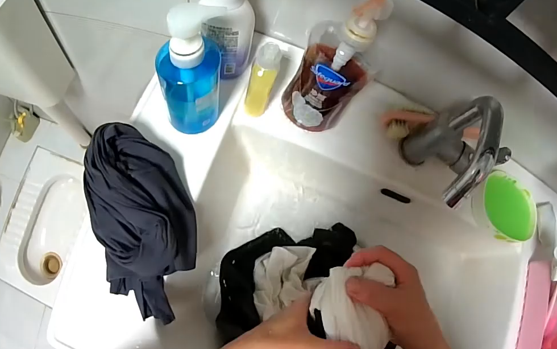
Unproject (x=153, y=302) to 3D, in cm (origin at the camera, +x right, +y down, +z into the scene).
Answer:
(-14.5, 14.4, 36.5)

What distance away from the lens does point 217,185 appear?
1.581 ft

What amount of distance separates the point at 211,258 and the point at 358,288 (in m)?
0.275

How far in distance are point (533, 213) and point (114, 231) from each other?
0.652 m

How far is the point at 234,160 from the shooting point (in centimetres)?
51.3

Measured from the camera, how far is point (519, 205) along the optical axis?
0.507m

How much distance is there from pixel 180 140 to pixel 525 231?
589mm

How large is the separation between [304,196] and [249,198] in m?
0.093

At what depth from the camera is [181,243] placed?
38.0cm

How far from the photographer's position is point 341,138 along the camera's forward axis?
0.489 metres

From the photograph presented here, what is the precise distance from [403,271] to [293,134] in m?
0.245

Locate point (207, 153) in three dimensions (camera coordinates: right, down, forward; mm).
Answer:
(-91, -28, 442)

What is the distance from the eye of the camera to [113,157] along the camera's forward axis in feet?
1.213

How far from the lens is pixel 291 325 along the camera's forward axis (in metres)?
0.299

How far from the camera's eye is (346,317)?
293mm

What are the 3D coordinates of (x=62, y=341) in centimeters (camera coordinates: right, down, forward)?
(-26.8, 19.6, 33.3)

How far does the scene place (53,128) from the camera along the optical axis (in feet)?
4.165
